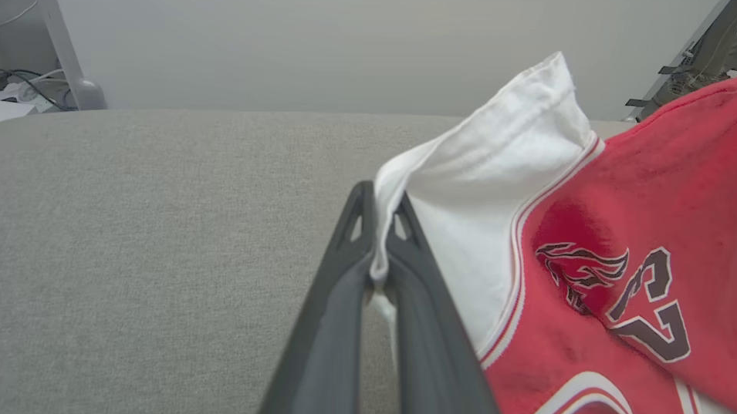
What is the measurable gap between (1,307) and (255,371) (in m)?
0.195

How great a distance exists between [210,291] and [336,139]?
0.747 feet

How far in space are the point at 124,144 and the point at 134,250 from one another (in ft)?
0.476

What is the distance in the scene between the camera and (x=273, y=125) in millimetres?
456

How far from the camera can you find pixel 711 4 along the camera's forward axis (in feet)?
2.275

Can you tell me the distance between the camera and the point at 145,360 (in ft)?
0.878

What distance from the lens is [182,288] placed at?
0.991 ft

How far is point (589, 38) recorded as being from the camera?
0.715 meters

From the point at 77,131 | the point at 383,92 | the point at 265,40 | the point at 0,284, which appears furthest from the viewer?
the point at 383,92

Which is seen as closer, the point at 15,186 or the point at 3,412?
the point at 3,412

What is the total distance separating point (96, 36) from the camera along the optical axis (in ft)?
1.847

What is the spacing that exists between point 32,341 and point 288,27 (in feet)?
1.748

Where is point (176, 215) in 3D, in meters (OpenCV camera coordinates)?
(-0.176, 0.007, 0.342)

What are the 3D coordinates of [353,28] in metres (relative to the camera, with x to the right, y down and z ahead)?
(-0.025, -0.308, 0.622)

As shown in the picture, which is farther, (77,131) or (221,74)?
(221,74)

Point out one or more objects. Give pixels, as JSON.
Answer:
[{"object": "white sleeve", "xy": [487, 165]}]

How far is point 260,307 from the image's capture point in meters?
0.304

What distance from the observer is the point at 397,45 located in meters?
0.662
